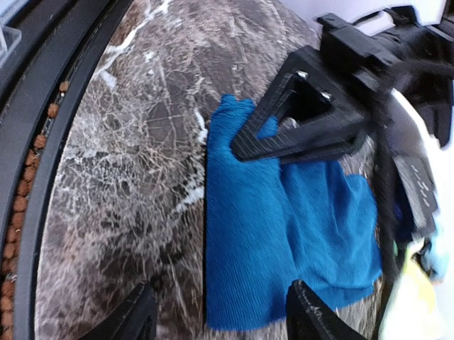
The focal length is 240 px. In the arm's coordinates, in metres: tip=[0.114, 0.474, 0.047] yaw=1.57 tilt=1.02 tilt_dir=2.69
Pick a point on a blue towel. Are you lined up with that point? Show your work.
Blue towel: pixel (294, 231)
Where the gripper would land if it went straight down: (182, 288)
Error right in the image ≈ 0.067 m
Error up in the image ≈ 0.035 m
Image right, in the arm's axes = (cos(yaw), sin(yaw)) = (cos(1.57), sin(1.57)) = (0.001, 1.000)
Image up, in the arm's axes = (-sin(yaw), cos(yaw)) = (-1.000, 0.001)
Move = error right · image right + error up · image up = 0.067 · (0.001, 1.000) + 0.035 · (-1.000, 0.001) = (-0.035, 0.067) m
Target = tip + move = (0.114, 0.474) + (-0.035, 0.067) = (0.079, 0.541) m
Distance to move = √((-0.035)² + 0.067²) = 0.076 m
Lined up (within 0.02 m)? 0.076 ≥ 0.02, so no
